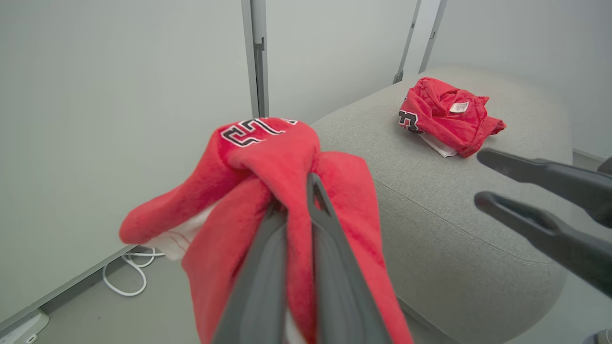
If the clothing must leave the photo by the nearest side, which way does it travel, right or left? Right.
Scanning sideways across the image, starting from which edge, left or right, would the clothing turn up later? Left.
